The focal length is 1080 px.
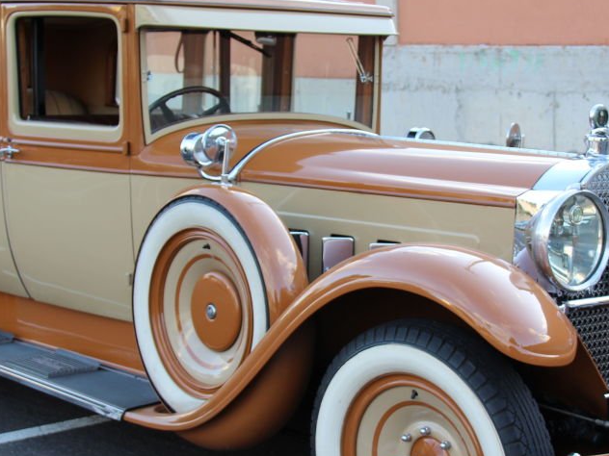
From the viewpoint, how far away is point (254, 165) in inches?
153

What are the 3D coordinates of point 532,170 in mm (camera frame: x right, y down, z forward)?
(706, -177, 3347)

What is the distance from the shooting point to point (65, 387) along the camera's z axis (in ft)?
12.9

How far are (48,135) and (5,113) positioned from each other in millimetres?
310

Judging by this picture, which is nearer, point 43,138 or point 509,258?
point 509,258

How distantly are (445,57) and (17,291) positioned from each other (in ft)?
24.0

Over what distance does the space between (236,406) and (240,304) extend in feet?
1.23

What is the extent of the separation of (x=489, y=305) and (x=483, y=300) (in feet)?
0.08

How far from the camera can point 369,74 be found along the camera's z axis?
183 inches

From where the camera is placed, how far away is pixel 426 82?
11419 millimetres

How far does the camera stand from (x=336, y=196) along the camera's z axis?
364 cm

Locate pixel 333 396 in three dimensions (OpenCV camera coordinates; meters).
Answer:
(0.08, 0.49, 3.10)

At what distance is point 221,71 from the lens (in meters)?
4.20

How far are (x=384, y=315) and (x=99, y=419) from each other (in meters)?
1.69

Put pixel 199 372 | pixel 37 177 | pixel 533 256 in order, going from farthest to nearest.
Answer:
pixel 37 177 → pixel 199 372 → pixel 533 256

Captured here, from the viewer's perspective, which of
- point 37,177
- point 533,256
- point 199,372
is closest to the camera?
point 533,256

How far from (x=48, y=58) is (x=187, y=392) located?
5.32ft

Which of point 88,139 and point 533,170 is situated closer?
point 533,170

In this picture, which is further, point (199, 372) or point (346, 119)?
point (346, 119)

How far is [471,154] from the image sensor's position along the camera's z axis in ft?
11.9

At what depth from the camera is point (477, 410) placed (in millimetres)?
2779

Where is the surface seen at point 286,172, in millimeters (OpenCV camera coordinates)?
(-62, -194, 3798)

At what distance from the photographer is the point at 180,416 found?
3545mm
